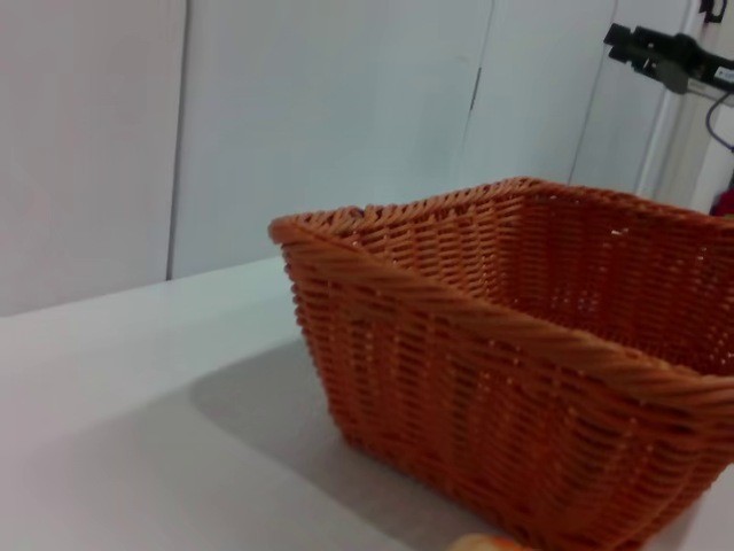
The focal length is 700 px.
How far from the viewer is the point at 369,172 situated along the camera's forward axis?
727 mm

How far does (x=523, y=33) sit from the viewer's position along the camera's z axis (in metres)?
0.88

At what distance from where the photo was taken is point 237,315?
0.52 meters

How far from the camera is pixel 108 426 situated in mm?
360

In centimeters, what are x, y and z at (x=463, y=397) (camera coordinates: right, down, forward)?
(4.5, 5.1, 29.8)

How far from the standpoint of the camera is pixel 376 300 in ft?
1.00

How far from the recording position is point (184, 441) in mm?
360

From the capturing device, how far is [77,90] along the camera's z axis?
44.3cm

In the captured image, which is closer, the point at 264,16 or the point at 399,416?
the point at 399,416

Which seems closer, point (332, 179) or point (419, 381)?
point (419, 381)

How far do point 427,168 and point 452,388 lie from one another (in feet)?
1.79

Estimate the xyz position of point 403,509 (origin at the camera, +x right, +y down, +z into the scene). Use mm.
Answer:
(21, 111, 337)

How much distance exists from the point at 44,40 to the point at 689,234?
1.408 ft

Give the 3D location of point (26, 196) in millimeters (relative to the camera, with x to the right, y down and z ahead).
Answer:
(-208, -51, 442)

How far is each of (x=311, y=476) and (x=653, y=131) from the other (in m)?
1.33

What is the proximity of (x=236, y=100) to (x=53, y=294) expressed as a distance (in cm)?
20.0

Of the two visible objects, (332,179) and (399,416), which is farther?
(332,179)

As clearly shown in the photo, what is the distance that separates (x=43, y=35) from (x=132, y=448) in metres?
0.25

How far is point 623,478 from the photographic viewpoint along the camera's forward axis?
26.3cm

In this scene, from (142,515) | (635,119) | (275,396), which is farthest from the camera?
(635,119)

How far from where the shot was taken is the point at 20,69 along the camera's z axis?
1.344 ft

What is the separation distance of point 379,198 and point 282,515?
1.590 feet

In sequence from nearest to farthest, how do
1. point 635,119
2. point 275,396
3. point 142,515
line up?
point 142,515 < point 275,396 < point 635,119
